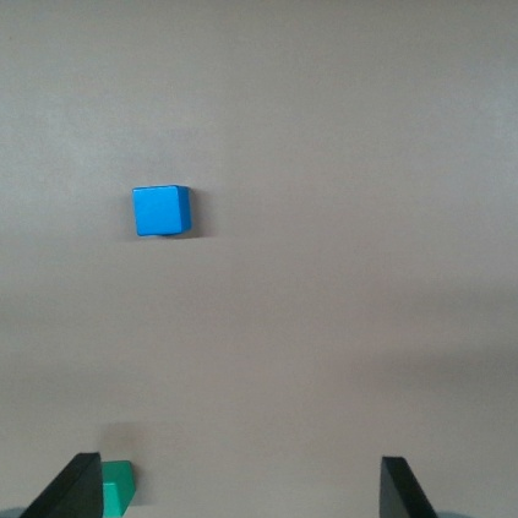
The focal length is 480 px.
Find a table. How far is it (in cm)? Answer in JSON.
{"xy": [435, 185], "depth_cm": 52.1}
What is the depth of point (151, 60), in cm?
50.2
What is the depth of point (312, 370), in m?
0.57
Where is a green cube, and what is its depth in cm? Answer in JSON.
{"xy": [118, 487], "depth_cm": 57.0}
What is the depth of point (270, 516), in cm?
61.3
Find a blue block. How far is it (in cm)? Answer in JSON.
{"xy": [162, 210], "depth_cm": 48.9}
